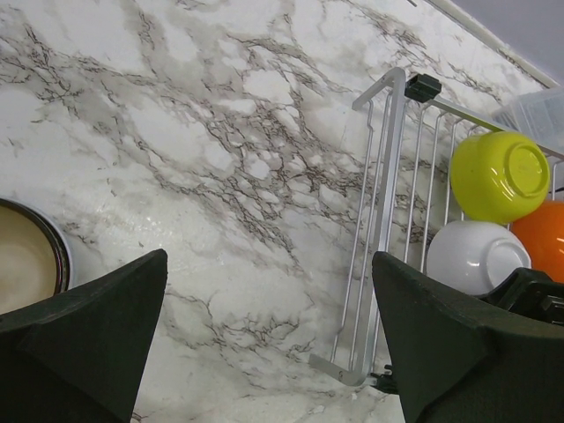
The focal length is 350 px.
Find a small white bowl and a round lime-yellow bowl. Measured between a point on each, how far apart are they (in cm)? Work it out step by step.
Small white bowl: pixel (472, 256), depth ≈ 34.4 cm
Round lime-yellow bowl: pixel (500, 172), depth ≈ 35.5 cm
Gap across the image ≈ 9.2 cm
Depth gap = 35.5 - 34.4 = 1.1 cm
Distance = √(gap across the image² + depth gap²) = √(9.2² + 1.1²) = 9.3 cm
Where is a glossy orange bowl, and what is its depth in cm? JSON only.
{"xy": [539, 229], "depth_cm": 38.7}
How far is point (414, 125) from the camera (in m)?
0.449
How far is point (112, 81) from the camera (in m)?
0.336
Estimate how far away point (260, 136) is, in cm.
37.7
